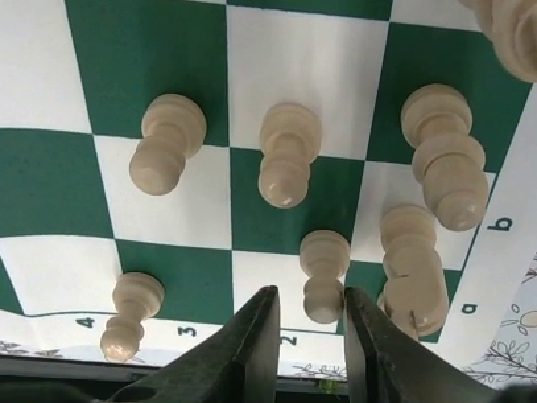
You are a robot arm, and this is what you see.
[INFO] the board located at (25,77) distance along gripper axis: 3.2 centimeters.
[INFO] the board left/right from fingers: 7.0 centimeters to the left.
